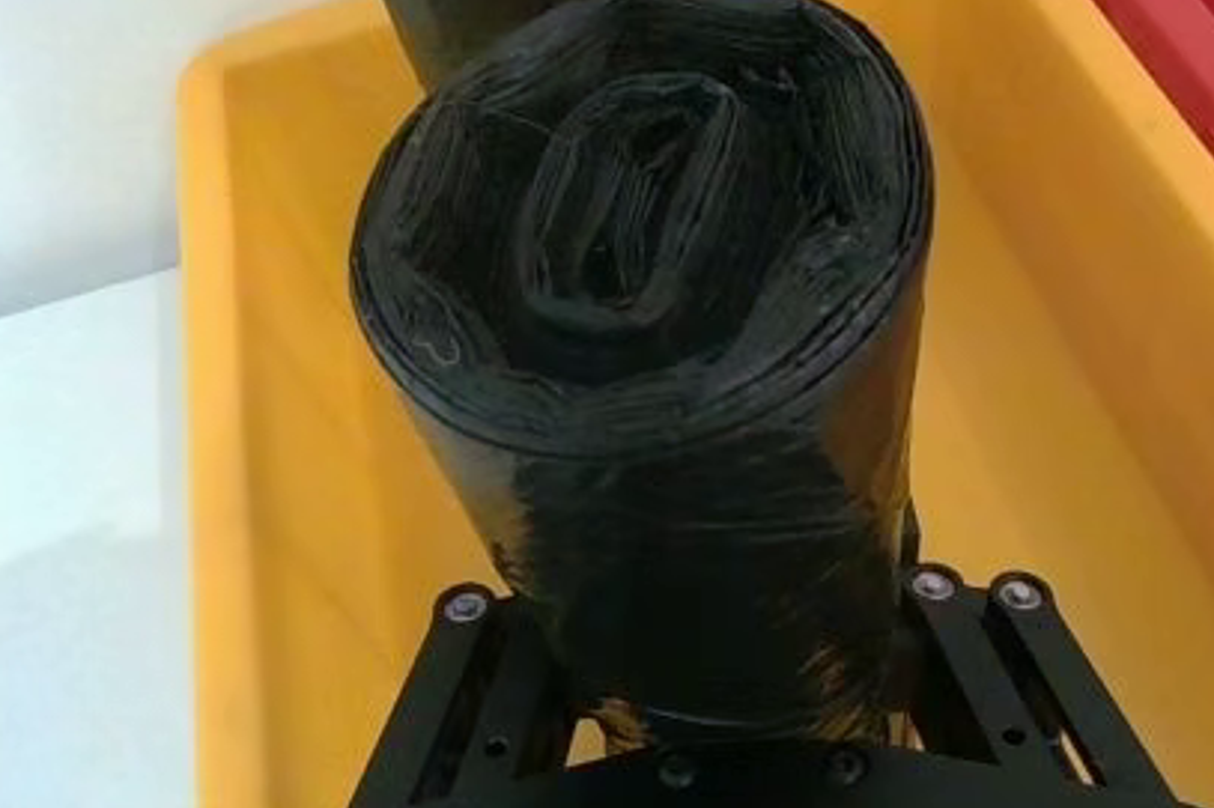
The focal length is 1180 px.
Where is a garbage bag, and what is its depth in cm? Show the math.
Location: (636, 254)
Opposite edges: (369, 336), (910, 381)
Size in pixels = sqrt((910 - 369)^2 + (381 - 336)^2) = 543 px
Physical size ≈ 4.3 cm
Depth = focal length * physical size / size in pixels = 1180 * 4.3 / 543 = 9.3 cm
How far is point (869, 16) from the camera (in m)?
0.271
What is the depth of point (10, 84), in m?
0.264
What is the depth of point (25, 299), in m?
0.315
